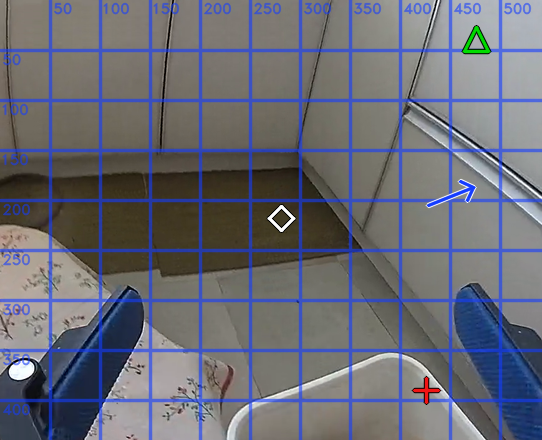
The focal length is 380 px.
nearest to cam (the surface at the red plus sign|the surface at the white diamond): surface at the red plus sign
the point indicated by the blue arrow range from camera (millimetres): 548
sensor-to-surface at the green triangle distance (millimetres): 492
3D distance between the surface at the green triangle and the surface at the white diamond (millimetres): 639
